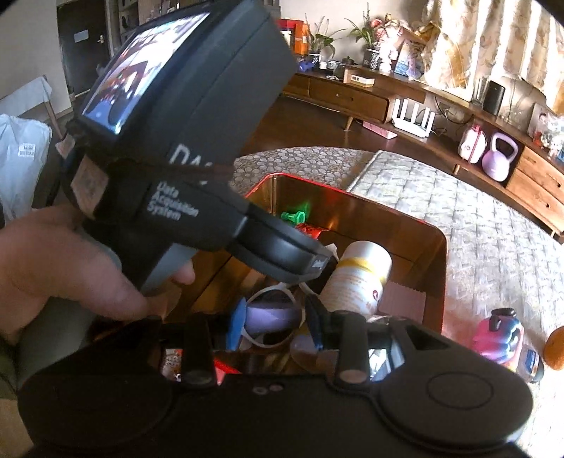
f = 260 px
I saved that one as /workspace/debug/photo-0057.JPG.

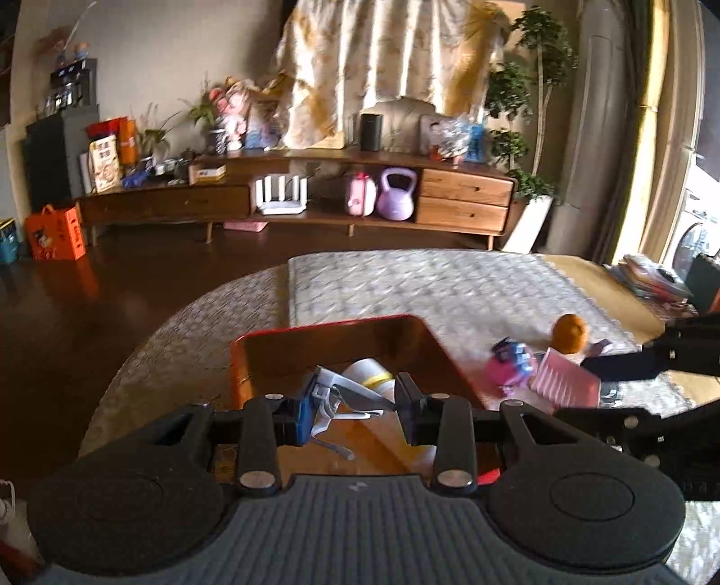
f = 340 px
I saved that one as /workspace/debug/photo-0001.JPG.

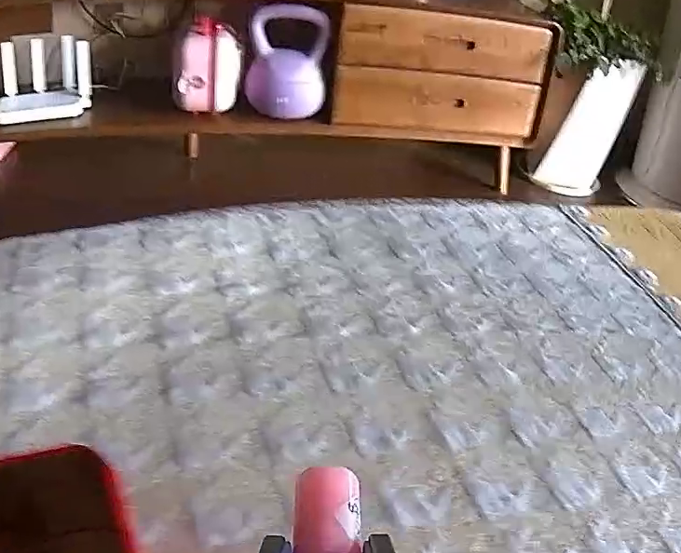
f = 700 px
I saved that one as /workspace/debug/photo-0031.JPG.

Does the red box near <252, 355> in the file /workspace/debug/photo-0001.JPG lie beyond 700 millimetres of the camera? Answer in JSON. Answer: {"result": false}
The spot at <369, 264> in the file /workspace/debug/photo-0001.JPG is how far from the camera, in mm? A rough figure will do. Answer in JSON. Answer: {"result_mm": 527}
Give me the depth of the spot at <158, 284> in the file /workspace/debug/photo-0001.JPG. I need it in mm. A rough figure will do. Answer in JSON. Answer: {"result_mm": 1363}
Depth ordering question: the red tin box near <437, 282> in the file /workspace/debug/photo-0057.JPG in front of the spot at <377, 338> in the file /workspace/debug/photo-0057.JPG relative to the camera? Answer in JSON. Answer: {"result": false}
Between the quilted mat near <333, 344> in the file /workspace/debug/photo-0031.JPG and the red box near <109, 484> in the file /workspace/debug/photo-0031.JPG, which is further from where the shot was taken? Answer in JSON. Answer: {"result": "quilted mat"}
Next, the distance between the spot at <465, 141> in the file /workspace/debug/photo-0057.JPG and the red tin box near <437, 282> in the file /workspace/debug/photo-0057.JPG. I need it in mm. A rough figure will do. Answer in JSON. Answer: {"result_mm": 1426}
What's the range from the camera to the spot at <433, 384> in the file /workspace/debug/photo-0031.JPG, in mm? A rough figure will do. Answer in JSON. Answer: {"result_mm": 382}
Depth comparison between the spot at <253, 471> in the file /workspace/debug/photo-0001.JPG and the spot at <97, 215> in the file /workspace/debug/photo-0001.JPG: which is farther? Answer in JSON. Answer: {"result": "spot at <97, 215> in the file /workspace/debug/photo-0001.JPG"}
